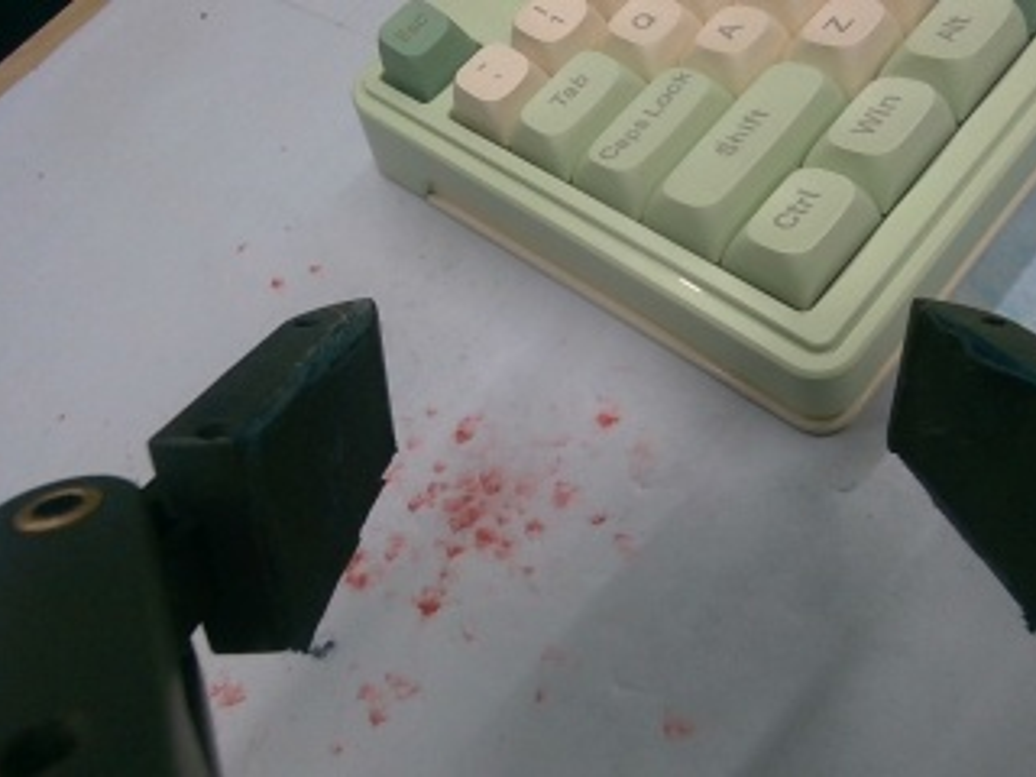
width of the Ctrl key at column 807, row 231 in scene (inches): 0.9
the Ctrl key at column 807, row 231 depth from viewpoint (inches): 4.5
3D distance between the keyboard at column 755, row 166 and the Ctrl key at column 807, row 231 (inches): 0.7
